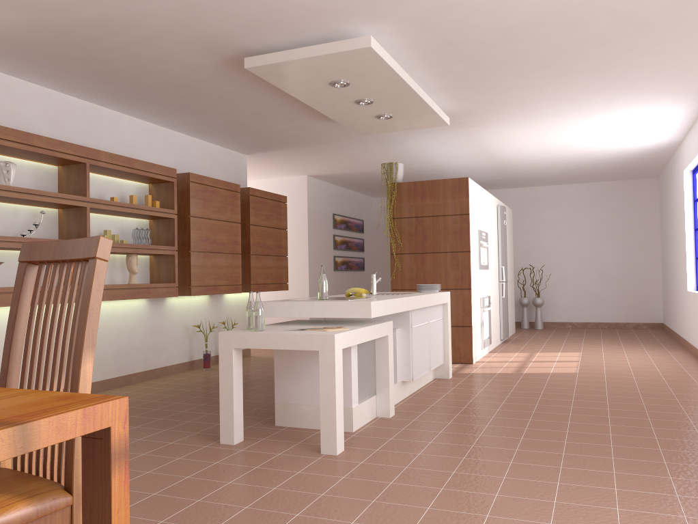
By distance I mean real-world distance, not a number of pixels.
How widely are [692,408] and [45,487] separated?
164 inches

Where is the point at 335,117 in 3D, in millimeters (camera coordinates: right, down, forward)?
(-117, -1272, 5322)

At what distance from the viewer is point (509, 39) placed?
4.01 metres

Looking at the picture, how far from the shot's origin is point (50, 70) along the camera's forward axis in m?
4.40

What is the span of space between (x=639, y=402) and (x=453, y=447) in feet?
6.11

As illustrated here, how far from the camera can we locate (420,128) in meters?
5.80

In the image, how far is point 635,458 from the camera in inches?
121

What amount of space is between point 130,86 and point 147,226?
1.42 meters

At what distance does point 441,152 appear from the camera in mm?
7637

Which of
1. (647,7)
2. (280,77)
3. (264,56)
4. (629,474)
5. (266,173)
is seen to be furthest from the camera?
(266,173)

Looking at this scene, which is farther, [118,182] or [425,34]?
[118,182]

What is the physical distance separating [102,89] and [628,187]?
8552 mm

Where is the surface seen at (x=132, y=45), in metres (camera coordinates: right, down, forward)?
(-1.42, -1.42, 3.97)

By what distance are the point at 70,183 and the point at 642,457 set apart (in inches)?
171

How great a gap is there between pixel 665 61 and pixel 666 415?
255cm

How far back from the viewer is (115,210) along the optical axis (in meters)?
4.96

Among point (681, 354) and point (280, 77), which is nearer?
point (280, 77)

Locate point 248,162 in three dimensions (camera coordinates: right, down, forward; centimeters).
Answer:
(-132, -132, 801)

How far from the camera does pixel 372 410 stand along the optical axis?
4.03 metres

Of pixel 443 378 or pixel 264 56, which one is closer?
pixel 264 56

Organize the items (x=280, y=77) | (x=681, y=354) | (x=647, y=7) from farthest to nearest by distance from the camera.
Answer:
(x=681, y=354), (x=280, y=77), (x=647, y=7)

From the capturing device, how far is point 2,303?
3.99 m

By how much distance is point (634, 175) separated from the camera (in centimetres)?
978
